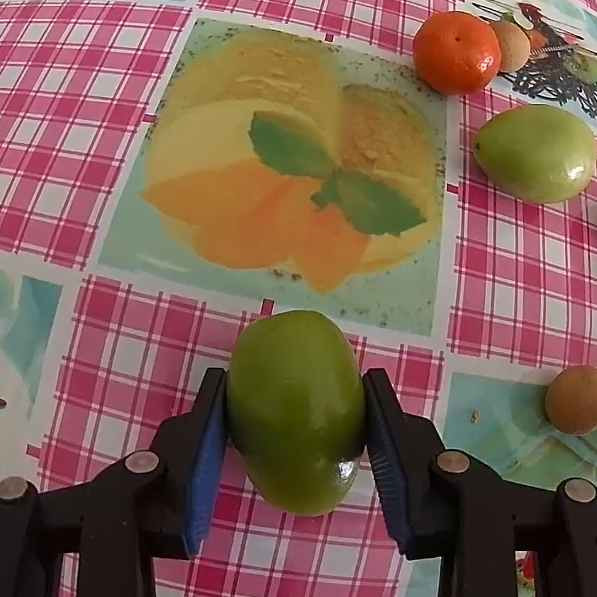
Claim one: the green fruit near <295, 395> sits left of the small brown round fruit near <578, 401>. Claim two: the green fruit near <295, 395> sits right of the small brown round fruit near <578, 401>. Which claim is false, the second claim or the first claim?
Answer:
the second claim
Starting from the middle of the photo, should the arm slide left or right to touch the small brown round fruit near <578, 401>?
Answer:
right
